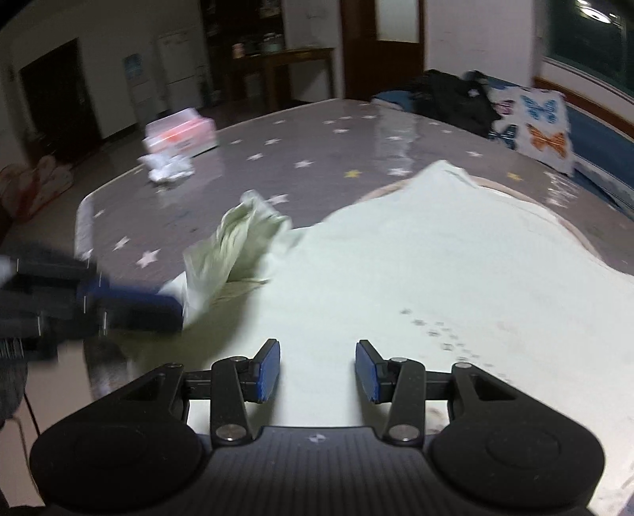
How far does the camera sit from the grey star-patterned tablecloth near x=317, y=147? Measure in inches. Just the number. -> 17.1
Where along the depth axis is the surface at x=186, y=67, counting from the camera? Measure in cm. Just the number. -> 341.8
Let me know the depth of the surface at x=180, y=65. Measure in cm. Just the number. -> 332.9
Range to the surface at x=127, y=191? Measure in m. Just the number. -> 0.406
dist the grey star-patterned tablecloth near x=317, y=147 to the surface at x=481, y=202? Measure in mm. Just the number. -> 263
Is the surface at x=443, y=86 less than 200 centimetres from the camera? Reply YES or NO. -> YES
